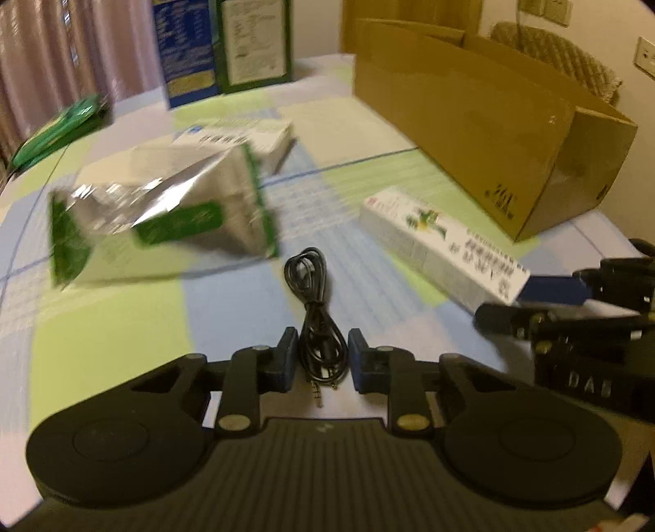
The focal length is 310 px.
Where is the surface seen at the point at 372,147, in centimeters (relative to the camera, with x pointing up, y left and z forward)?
(13.1, -5.4, 32.4)

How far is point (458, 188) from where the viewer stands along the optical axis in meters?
0.281

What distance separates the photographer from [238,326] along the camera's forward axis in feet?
0.605

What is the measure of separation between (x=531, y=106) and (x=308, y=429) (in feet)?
0.785

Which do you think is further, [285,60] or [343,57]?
[343,57]

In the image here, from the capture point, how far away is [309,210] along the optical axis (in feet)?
0.832

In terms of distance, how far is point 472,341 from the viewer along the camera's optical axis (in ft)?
0.586

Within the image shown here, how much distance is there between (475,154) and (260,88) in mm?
374

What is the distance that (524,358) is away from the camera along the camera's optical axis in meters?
0.168

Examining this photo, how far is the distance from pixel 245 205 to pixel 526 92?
21.8cm

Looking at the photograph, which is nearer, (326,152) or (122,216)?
(122,216)

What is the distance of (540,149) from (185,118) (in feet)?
1.439

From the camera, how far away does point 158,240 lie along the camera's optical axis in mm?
178

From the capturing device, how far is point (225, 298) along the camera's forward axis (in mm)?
197

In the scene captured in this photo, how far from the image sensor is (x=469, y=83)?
21.0 cm

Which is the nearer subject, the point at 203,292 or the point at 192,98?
the point at 203,292

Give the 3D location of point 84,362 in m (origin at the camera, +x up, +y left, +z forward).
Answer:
(-0.070, 0.169, 0.157)
